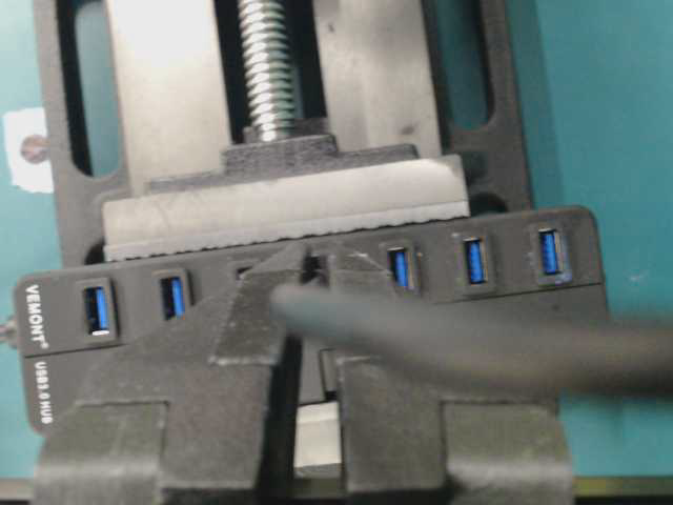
real distance pixel (25, 101) to pixel (75, 205): 49 mm
real distance pixel (207, 124) to pixel (511, 78): 93 mm
real distance pixel (179, 139) to pixel (170, 298): 43 mm
pixel (325, 193) range from camera: 181 mm
pixel (75, 205) distance to camera: 203 mm
